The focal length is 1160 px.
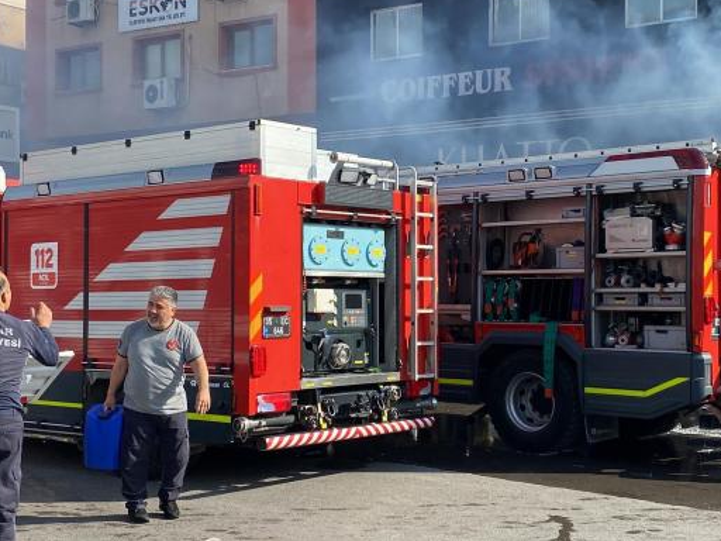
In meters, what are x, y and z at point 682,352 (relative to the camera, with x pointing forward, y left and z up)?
(10.18, -2.85, -0.73)

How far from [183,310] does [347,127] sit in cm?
1586

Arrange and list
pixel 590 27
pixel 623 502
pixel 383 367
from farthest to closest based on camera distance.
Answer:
pixel 590 27
pixel 383 367
pixel 623 502

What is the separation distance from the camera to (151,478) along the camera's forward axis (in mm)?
9648

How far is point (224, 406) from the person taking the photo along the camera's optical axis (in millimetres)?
9139

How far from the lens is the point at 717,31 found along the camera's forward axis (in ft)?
65.6

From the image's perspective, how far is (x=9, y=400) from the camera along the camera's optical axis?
6161mm

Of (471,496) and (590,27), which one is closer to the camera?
(471,496)

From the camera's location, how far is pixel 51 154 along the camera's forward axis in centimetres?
1104

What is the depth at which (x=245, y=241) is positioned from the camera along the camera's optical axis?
907 centimetres

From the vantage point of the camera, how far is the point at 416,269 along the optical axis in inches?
418

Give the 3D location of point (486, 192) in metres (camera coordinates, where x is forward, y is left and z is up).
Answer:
(11.91, -1.30, 0.80)

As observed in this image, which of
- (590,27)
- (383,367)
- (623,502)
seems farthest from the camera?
(590,27)

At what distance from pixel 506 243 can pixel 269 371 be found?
3849 millimetres

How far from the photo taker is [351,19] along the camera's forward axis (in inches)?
985

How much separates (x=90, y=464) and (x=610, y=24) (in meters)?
14.8

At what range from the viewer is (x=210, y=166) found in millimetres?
9588

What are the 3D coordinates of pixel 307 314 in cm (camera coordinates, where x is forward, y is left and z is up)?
(970, 44, -37)

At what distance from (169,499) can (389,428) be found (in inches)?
98.2

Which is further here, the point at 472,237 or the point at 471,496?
the point at 472,237

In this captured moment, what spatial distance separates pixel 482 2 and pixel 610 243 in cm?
1319

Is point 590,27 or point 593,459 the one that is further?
point 590,27

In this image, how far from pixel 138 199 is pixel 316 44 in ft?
53.7
